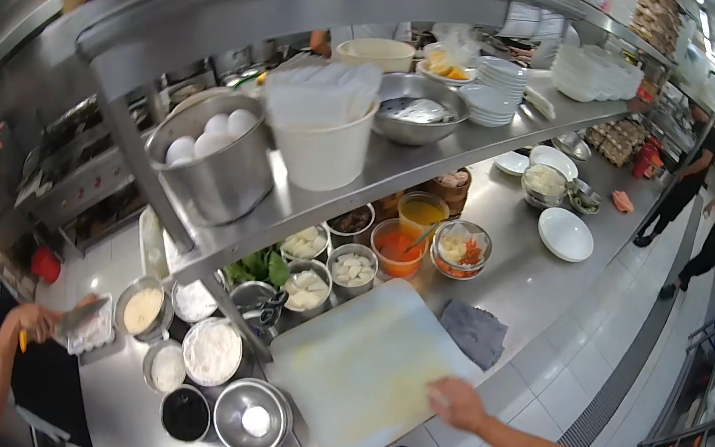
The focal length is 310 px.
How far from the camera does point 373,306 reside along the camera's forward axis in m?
0.73

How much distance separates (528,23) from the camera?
30.8 centimetres

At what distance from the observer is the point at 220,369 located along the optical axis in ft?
1.88

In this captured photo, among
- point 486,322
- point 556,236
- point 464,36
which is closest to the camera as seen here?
point 464,36

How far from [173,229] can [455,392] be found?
1.733 feet

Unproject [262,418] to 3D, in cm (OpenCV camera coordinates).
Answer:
(-20.7, 39.9, 53.0)

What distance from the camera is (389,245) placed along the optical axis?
840 millimetres

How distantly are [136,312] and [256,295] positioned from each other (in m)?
0.33

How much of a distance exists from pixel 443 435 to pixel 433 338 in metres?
0.89

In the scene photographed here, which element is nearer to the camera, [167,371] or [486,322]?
[167,371]

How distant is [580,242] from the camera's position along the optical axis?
814mm

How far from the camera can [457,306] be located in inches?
29.28

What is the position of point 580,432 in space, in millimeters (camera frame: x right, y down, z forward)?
(1203, 1107, 1059)

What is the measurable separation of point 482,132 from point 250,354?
2.319ft

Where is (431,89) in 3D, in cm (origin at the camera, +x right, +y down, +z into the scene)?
(11.5, -21.9, 45.7)

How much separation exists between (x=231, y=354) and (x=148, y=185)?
0.50 m

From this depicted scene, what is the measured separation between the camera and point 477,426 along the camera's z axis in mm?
449

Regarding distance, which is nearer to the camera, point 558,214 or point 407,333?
point 407,333

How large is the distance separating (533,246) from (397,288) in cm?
50.3

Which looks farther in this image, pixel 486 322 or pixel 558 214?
pixel 558 214

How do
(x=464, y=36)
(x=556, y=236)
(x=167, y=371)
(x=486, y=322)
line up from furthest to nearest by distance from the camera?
(x=556, y=236) → (x=486, y=322) → (x=167, y=371) → (x=464, y=36)

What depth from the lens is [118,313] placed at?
0.59 metres

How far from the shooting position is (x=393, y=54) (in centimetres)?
53.3
